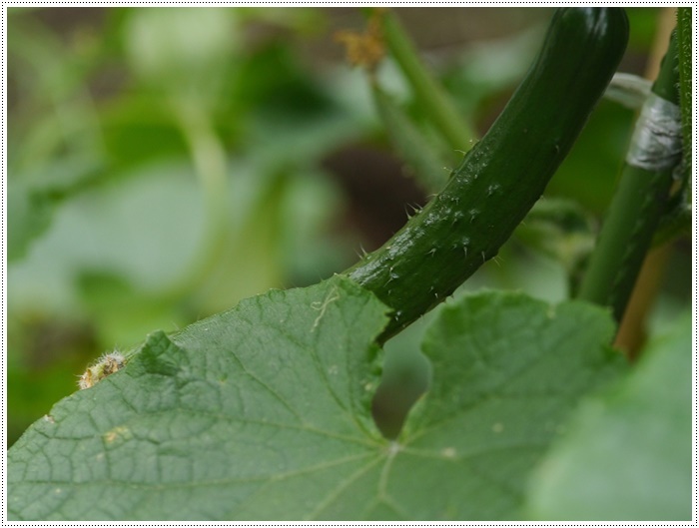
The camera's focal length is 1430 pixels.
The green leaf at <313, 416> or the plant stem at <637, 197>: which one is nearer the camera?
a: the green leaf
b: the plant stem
a
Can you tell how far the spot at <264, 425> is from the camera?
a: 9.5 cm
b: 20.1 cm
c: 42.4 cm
c
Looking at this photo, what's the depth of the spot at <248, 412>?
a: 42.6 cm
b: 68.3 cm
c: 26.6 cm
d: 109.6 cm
a
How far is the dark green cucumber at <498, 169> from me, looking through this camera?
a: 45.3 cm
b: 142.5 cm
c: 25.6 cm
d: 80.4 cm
a
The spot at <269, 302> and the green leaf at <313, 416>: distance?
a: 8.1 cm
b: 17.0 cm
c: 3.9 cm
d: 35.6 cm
c
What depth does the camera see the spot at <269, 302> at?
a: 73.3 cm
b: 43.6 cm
b
